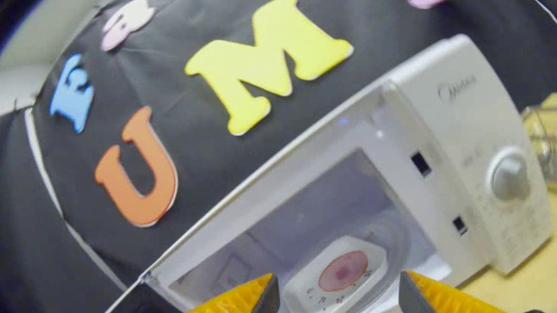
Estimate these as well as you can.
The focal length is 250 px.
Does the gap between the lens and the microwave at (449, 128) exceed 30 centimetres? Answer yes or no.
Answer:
No.
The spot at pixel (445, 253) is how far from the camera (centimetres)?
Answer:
18.0
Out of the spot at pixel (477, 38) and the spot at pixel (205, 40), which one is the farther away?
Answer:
spot at pixel (205, 40)
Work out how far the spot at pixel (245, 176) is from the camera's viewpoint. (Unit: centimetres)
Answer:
59.0
